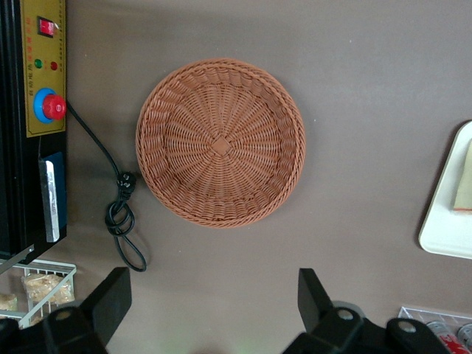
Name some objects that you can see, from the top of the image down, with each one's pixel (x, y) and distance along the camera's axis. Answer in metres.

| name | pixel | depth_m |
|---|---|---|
| round wicker basket | [220, 142] | 0.526 |
| white tray | [444, 231] | 0.563 |
| packaged bread | [37, 286] | 0.621 |
| white wire basket | [40, 310] | 0.664 |

